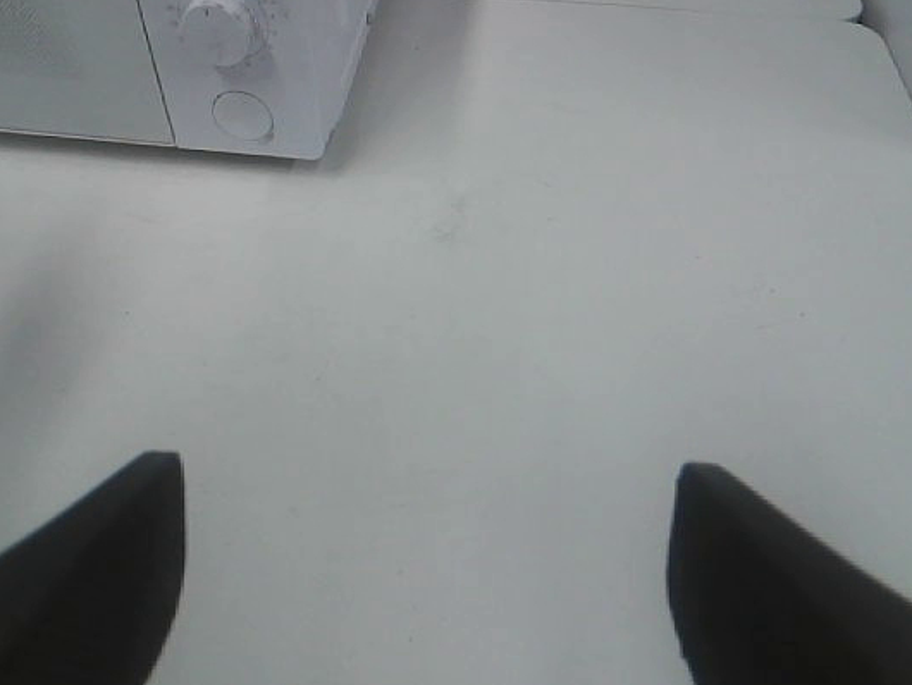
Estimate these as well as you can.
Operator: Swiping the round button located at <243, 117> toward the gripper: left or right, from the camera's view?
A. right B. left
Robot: A
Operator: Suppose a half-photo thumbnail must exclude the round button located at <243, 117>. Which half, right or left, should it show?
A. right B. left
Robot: A
